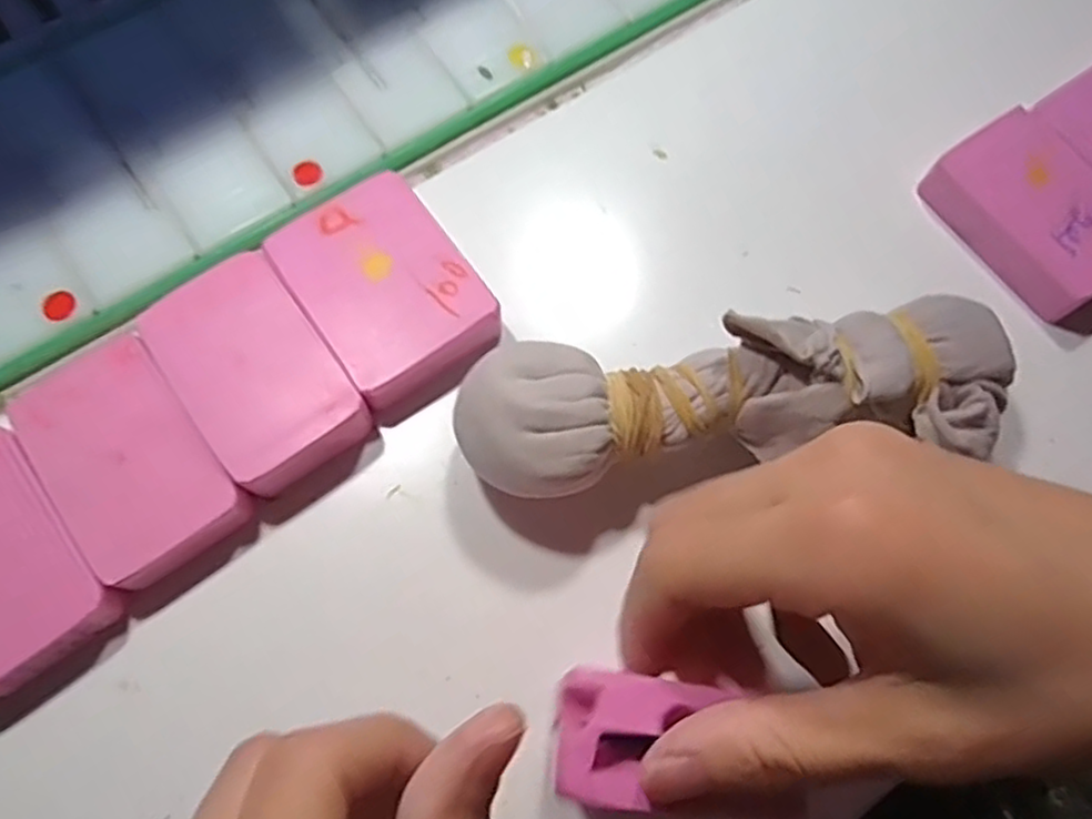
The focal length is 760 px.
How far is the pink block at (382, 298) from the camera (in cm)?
25.9
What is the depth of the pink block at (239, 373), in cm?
24.6
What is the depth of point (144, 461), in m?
0.228
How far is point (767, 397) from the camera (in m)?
0.212
